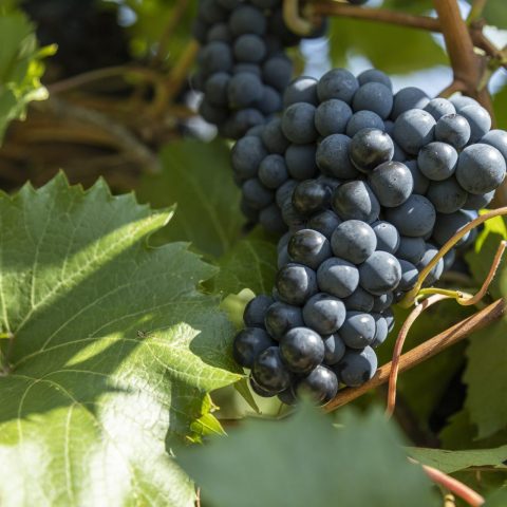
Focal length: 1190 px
required jaw opening for the single grape near (413, 217) - 1.5 cm
the single grape near (413, 217) → the brown stem near (424, 352) length - 4.3 cm
the brown stem near (424, 352) depth - 37.3 cm
